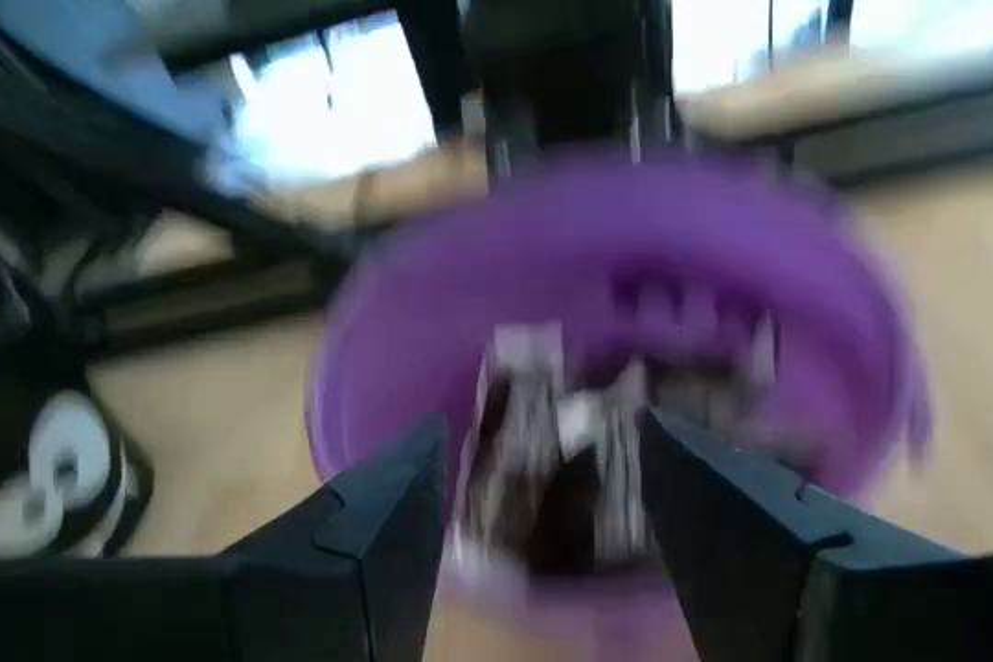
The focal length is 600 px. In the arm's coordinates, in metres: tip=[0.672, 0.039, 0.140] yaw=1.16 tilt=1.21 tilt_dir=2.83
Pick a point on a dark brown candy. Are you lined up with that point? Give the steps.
Dark brown candy: pixel (550, 506)
Where the gripper would land if it went straight down: below the picture
Offset right in the picture: about -0.012 m
Offset up in the picture: about 0.027 m
Picture right, in the arm's axes = (cos(yaw), sin(yaw)) = (cos(1.16), sin(1.16)) = (0.399, 0.917)
Picture up, in the arm's axes = (-sin(yaw), cos(yaw)) = (-0.917, 0.399)
Move = offset right * picture right + offset up * picture up = -0.012 * (0.399, 0.917) + 0.027 * (-0.917, 0.399) = (-0.030, 0.000) m
Goal = tip + move = (0.672, 0.039) + (-0.030, 0.000) = (0.642, 0.039) m
Distance to move = sqrt((-0.030)^2 + 0.000^2) = 0.030 m
Lined up (within 0.02 m)? 0.030 >= 0.02, so no
